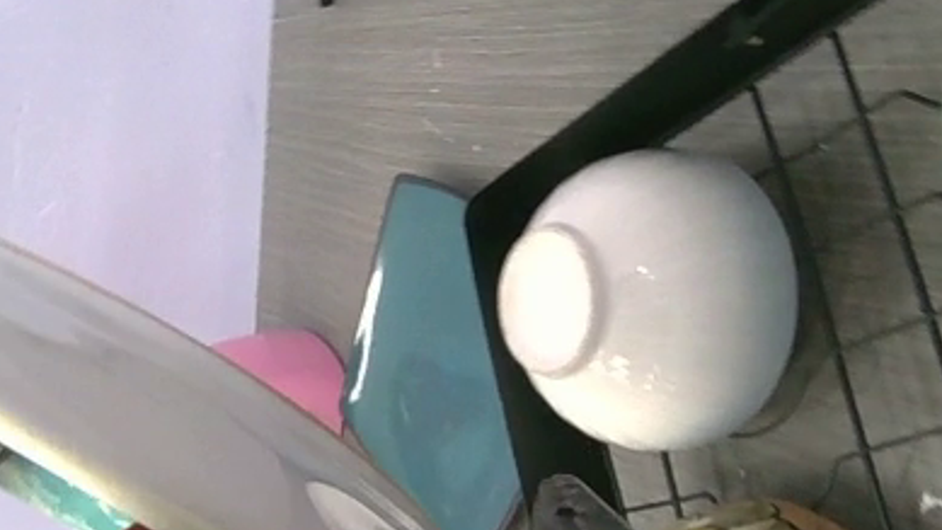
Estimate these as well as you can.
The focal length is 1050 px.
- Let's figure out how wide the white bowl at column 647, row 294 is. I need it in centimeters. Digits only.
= 10.4
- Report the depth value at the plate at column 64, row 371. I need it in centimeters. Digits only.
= 12.6
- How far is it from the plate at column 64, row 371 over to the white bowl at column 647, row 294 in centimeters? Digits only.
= 25.5
